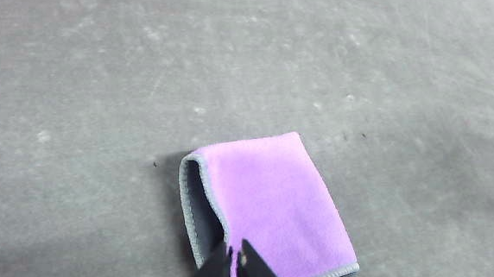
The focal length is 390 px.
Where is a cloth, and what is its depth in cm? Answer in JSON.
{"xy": [255, 190], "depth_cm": 29.0}
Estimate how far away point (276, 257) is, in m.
0.276
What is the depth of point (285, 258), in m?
0.278
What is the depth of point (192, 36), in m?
0.389
